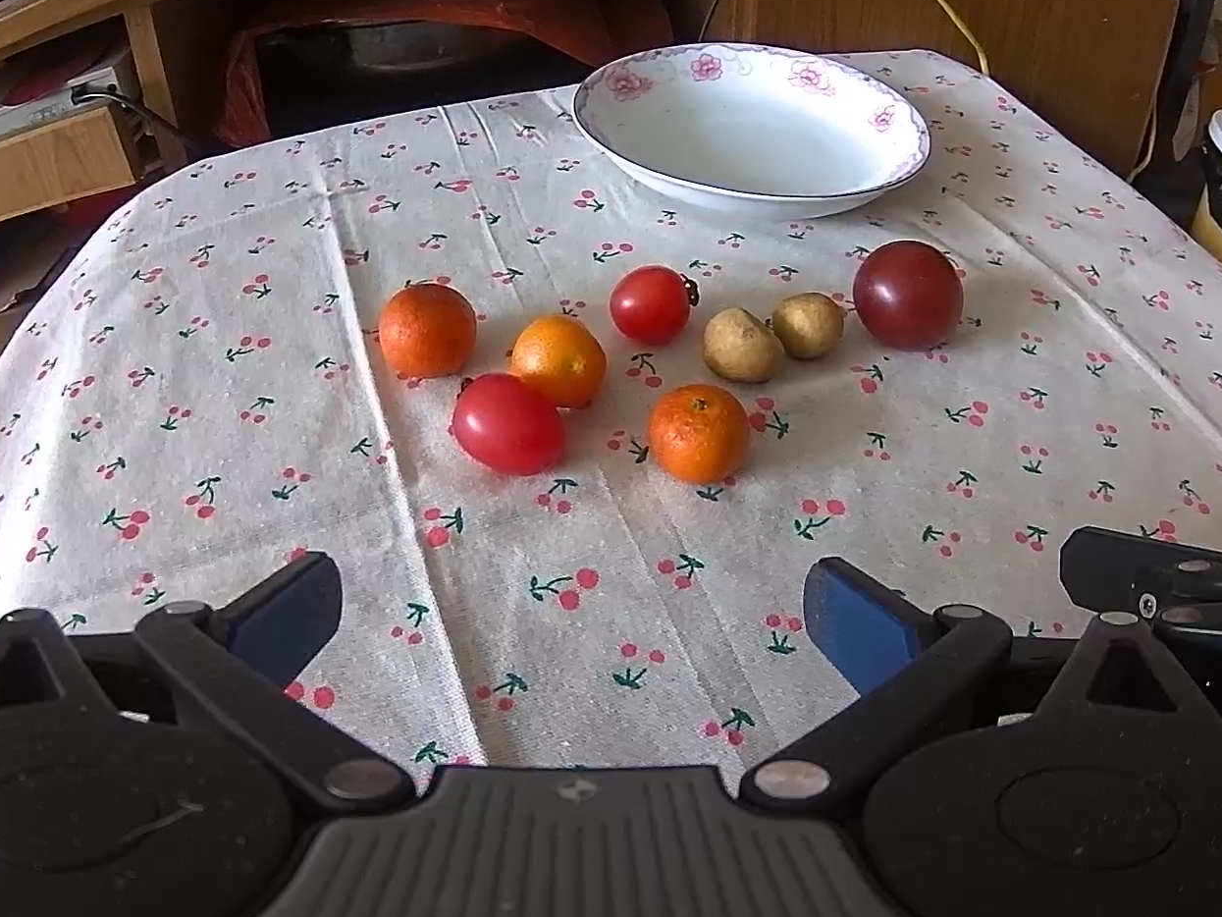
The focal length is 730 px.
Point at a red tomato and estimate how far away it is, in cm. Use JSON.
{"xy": [507, 425], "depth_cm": 21.2}
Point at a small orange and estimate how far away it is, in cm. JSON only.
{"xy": [557, 354], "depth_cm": 22.7}
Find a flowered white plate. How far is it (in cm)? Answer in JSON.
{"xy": [742, 129], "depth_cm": 37.9}
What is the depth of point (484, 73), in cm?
51.3
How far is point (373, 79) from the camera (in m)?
0.503
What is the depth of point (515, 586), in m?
0.197
